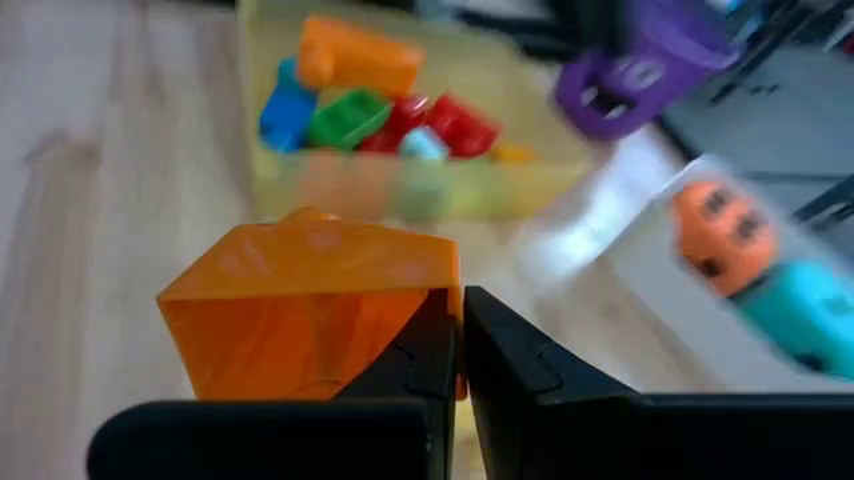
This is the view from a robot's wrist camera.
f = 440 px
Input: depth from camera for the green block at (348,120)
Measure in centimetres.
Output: Approximately 32.1 cm.
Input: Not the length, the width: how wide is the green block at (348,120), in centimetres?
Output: Probably around 3.5 cm.
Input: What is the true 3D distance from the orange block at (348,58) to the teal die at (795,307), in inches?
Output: Somewhere around 14.6 in.
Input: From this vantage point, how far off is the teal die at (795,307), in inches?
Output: Close to 11.9 in.
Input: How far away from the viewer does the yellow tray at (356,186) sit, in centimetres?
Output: The depth is 28.8 cm.
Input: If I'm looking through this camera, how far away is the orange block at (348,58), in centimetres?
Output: Its depth is about 32.7 cm.
